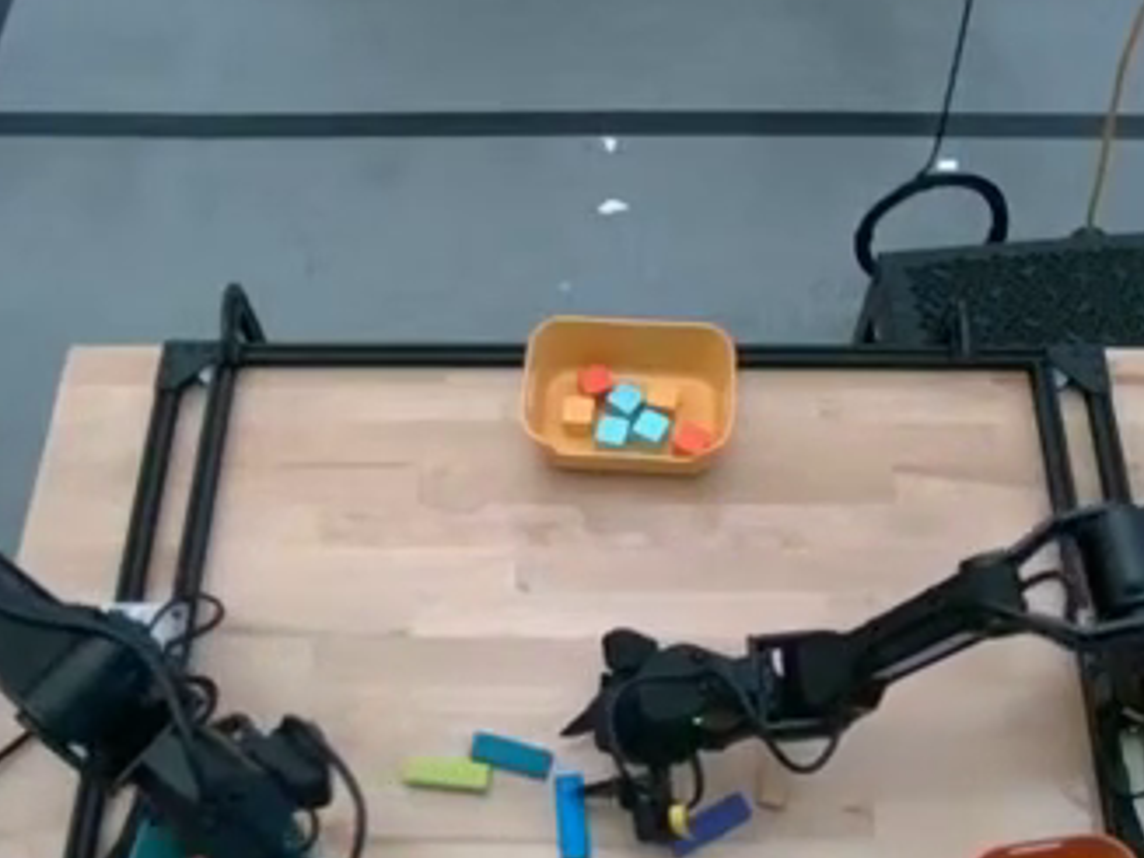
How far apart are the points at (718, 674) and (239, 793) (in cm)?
34.6
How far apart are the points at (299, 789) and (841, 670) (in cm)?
39.4
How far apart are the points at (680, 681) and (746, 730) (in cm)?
9.3
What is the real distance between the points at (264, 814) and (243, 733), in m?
0.172
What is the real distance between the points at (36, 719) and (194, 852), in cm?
16.7
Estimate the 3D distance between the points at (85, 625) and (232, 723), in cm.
19.7
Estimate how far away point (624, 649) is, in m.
0.963
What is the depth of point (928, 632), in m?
0.758
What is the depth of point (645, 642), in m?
0.985
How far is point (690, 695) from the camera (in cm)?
82.4
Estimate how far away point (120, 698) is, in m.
0.642
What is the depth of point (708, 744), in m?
0.908
